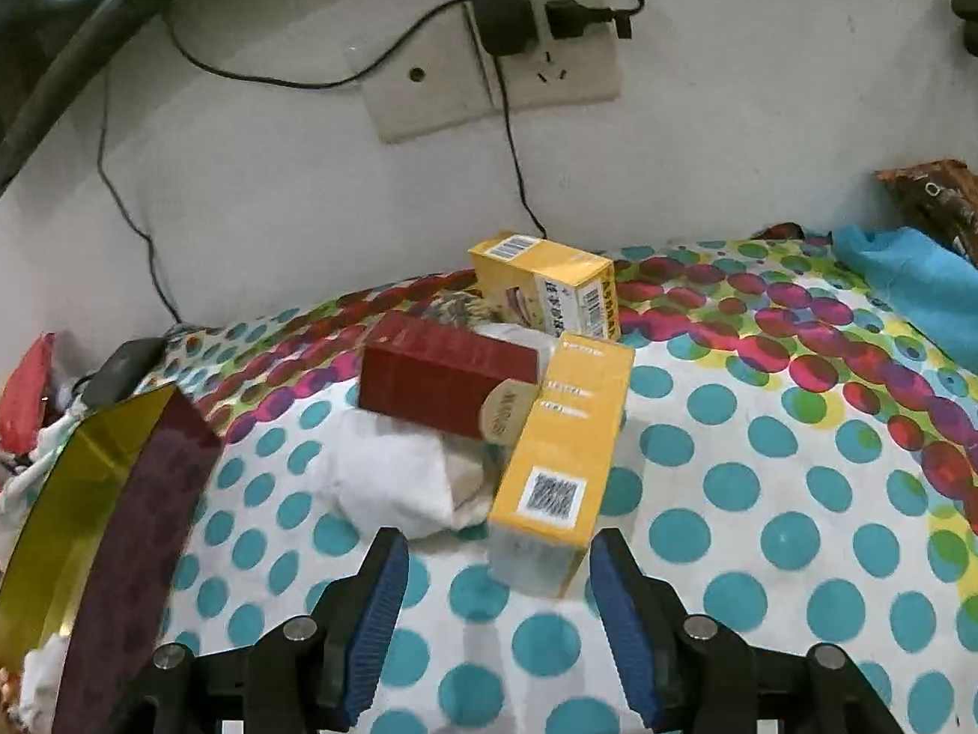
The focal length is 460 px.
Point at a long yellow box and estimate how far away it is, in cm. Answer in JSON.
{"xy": [555, 479], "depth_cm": 13.6}
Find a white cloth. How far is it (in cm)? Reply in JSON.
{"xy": [417, 479], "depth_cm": 16.8}
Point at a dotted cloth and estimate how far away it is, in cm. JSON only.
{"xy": [817, 479], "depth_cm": 16.1}
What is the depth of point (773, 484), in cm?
16.7
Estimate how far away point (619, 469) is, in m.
0.195
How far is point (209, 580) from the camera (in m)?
0.204
